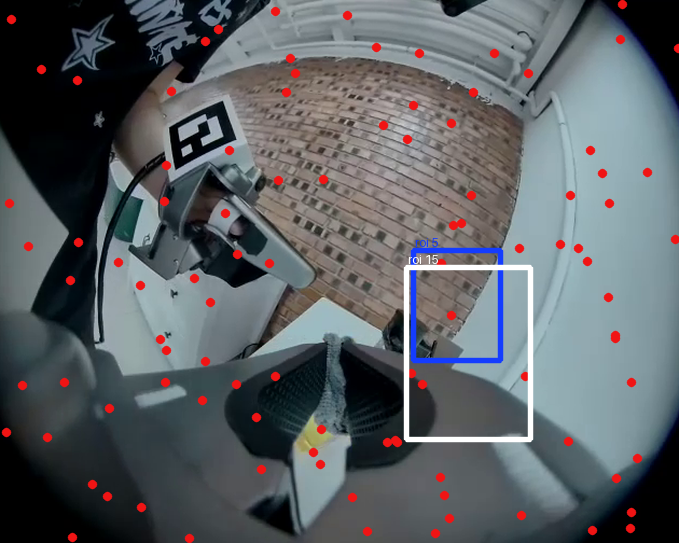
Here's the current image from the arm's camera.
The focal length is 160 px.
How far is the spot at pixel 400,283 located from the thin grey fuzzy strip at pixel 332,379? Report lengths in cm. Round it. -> Approximately 67 centimetres
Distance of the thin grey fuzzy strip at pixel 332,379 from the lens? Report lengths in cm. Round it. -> Approximately 10 centimetres
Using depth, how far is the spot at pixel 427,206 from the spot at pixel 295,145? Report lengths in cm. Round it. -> Approximately 81 centimetres
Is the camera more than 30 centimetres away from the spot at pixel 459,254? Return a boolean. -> True
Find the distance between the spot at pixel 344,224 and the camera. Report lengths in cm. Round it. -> Approximately 75 centimetres
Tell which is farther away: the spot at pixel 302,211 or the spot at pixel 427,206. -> The spot at pixel 302,211
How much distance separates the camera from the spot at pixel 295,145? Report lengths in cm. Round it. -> Approximately 79 centimetres
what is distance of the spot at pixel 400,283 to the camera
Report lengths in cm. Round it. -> Approximately 71 centimetres
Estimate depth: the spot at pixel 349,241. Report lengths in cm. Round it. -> Approximately 75 centimetres
